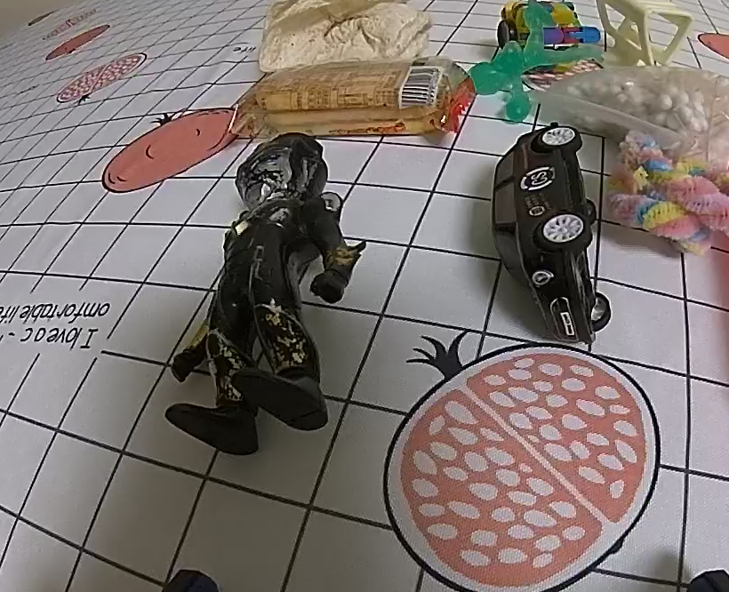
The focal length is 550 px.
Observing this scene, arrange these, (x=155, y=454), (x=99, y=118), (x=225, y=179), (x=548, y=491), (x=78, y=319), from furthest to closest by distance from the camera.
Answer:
(x=99, y=118)
(x=225, y=179)
(x=78, y=319)
(x=155, y=454)
(x=548, y=491)

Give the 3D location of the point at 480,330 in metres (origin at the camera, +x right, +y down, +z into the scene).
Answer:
(0.032, 0.009, 0.149)

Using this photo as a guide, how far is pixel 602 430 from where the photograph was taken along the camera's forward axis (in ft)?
0.403

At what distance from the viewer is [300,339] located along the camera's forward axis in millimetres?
124

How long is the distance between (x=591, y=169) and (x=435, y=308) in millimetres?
94

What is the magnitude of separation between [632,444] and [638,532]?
2.4 cm

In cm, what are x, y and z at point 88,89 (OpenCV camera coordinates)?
(-20.5, -16.2, 34.8)

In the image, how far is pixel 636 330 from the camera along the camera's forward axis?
142mm

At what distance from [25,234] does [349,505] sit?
21.4 centimetres

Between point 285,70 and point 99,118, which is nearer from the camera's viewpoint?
point 285,70

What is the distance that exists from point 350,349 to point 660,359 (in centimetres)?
8.6

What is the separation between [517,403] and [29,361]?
167mm

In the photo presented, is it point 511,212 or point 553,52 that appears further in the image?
point 553,52

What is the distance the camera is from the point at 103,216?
22.1 cm

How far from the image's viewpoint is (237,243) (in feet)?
0.466

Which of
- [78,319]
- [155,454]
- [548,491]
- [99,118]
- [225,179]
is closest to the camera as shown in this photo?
[548,491]

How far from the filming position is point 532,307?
15.2 cm

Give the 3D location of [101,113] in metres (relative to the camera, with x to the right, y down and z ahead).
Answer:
(-0.167, -0.123, 0.306)

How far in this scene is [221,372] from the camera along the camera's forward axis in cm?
12.9

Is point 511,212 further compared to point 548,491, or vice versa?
point 511,212

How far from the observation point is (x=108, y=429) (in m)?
0.146

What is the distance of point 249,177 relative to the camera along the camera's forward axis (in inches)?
6.44

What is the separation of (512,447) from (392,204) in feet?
0.326
